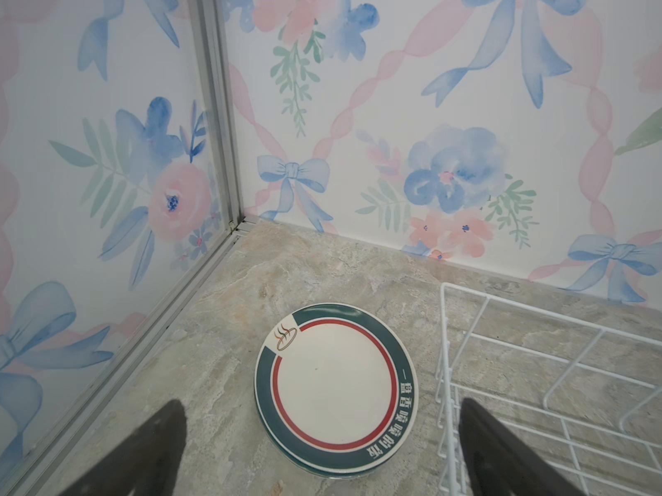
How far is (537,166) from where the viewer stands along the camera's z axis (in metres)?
0.432

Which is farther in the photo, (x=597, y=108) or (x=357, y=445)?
(x=597, y=108)

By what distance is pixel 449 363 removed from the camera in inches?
14.34

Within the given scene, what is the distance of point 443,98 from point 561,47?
0.447ft

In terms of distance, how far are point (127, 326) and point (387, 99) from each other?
49.0 cm

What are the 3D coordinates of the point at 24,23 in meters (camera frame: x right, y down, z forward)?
(-0.246, -0.169, 0.219)

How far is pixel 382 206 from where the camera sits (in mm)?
520

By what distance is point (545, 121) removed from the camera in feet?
1.313

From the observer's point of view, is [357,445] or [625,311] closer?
[357,445]

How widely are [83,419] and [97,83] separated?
0.343 meters

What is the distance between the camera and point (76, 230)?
290mm

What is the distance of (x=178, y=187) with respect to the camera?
434mm

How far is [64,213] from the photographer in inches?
10.78

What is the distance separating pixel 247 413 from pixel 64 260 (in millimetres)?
245

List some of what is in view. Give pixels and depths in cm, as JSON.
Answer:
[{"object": "corner post", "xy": [219, 128], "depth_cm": 48.0}]

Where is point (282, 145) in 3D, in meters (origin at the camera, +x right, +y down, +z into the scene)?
(-0.089, -0.172, 0.500)

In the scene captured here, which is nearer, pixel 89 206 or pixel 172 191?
pixel 89 206

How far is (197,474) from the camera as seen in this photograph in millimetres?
249
